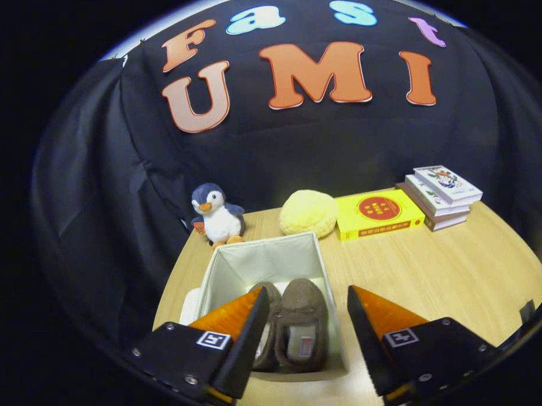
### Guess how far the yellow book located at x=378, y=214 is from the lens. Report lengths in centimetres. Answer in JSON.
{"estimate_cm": 47.3}

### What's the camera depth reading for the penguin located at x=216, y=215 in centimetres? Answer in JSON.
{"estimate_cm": 55.6}

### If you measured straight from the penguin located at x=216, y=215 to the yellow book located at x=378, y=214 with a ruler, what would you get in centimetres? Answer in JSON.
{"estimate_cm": 46.4}

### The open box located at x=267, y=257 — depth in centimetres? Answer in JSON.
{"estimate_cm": 35.3}

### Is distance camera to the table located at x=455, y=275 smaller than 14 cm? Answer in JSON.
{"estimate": false}

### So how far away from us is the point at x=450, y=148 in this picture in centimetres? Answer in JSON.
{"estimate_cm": 52.3}

